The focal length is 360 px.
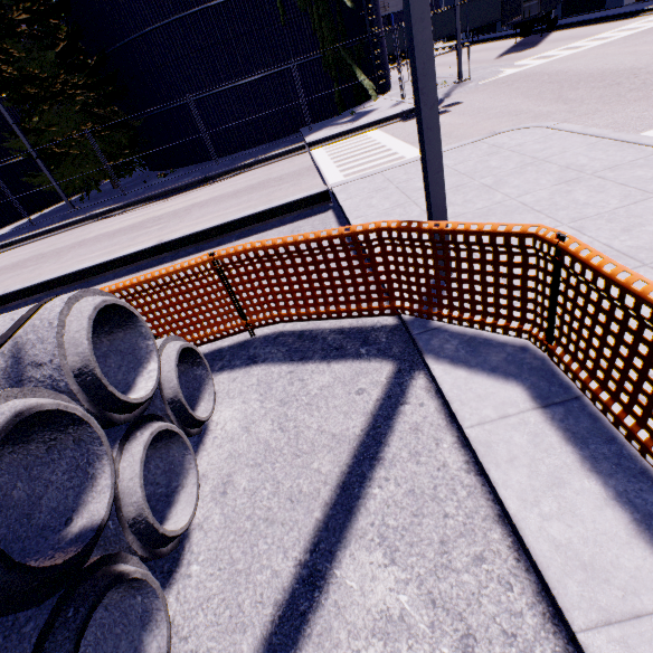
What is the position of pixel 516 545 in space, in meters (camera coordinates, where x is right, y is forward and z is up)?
(1.19, 2.26, -1.37)

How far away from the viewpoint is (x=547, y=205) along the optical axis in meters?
5.24

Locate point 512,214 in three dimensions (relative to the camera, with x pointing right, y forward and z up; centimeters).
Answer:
(279, 532, 168)

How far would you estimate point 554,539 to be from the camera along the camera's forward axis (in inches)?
83.1

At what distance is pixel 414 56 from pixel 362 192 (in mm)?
4857

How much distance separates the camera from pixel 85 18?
17.8 metres

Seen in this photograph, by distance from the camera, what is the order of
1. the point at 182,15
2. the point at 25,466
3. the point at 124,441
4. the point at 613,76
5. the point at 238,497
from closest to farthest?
1. the point at 25,466
2. the point at 124,441
3. the point at 238,497
4. the point at 613,76
5. the point at 182,15

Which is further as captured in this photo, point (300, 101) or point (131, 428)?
point (300, 101)

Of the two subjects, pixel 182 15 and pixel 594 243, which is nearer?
pixel 594 243

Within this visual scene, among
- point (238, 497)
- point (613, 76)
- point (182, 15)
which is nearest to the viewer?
point (238, 497)

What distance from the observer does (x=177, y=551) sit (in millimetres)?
2833

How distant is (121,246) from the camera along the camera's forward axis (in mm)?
11060

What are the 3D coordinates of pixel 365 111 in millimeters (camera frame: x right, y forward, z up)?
(1959, 17975, 10947)

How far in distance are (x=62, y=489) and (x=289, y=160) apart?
48.1 feet

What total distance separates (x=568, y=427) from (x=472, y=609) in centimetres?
138

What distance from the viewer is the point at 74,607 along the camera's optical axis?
184 centimetres

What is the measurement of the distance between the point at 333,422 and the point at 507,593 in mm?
1747

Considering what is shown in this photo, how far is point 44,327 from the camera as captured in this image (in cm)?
232

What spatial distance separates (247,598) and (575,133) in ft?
30.9

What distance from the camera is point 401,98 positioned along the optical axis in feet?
57.3

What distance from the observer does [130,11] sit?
16.5 m

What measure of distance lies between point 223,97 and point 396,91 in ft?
36.1

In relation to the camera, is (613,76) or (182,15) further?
(182,15)
